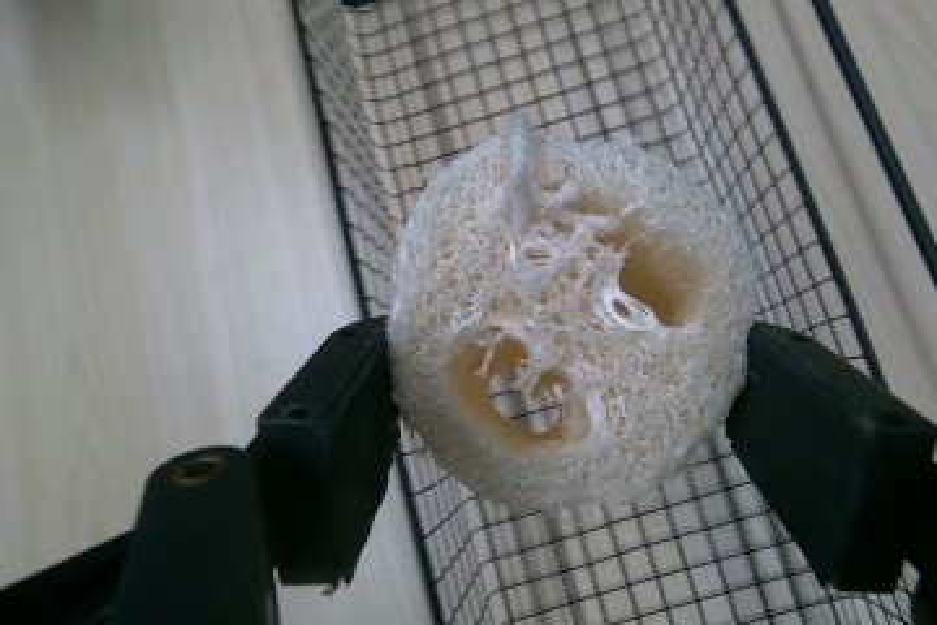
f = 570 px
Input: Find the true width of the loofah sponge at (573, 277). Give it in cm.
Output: 4.9cm
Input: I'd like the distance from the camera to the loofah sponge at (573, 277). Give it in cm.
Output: Looks like 7.5cm.
